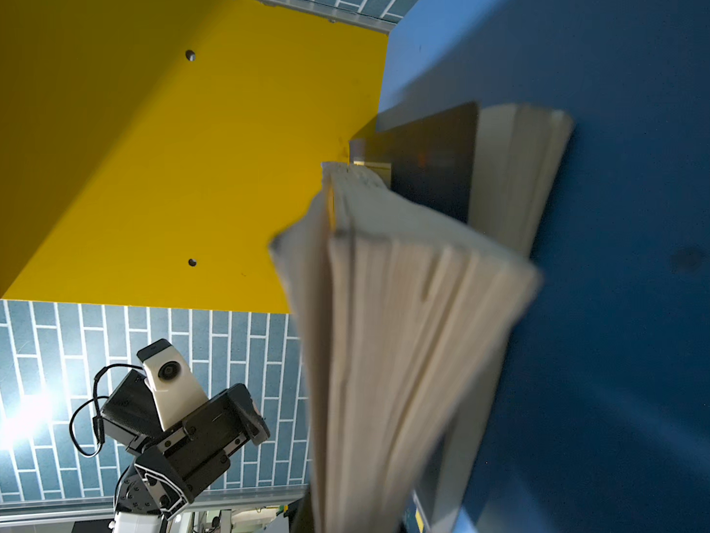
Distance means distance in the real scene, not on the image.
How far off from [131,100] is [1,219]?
114mm

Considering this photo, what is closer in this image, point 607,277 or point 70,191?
point 607,277

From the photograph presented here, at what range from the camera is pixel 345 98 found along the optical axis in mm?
244

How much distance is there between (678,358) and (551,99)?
66mm

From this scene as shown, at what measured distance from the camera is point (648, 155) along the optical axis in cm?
6.8

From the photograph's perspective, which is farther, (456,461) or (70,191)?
(70,191)

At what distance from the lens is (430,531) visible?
0.370ft

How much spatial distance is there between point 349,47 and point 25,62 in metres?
0.199

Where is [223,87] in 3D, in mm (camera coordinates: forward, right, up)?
(224, -89, 111)

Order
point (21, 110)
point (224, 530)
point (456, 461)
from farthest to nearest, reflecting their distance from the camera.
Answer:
point (224, 530), point (21, 110), point (456, 461)

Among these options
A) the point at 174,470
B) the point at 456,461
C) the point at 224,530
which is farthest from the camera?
the point at 224,530

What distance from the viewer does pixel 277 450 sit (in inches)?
32.39

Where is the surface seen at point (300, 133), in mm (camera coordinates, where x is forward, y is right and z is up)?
(243, -40, 89)

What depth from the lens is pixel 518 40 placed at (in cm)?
10.8

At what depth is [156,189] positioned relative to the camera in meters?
0.230

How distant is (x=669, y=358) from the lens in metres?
0.061

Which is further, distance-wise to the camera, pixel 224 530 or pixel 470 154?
pixel 224 530

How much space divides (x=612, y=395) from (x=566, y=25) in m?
0.086

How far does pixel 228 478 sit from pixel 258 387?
26.7 centimetres

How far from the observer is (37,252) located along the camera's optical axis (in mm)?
221

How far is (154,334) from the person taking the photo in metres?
0.679

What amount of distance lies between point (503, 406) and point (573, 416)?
24 mm

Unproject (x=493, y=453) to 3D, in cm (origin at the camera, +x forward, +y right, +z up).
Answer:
(10.2, 4.3, -5.6)
